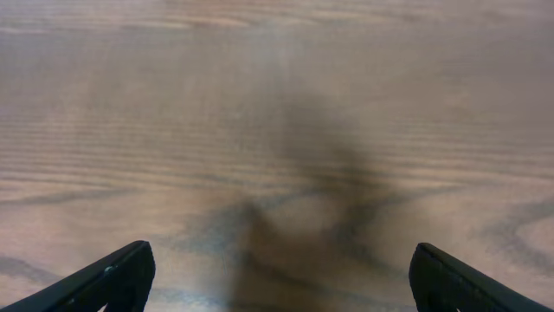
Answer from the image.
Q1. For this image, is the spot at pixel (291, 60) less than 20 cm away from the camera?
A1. No

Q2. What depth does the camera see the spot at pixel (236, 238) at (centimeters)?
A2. 19.4 cm

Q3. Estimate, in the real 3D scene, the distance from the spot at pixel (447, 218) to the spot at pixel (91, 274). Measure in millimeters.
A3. 209 mm

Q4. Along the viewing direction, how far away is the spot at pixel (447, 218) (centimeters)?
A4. 19.6 cm

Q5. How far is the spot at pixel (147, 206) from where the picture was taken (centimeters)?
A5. 20.7 cm

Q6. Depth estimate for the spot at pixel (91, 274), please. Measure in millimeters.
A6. 68 mm

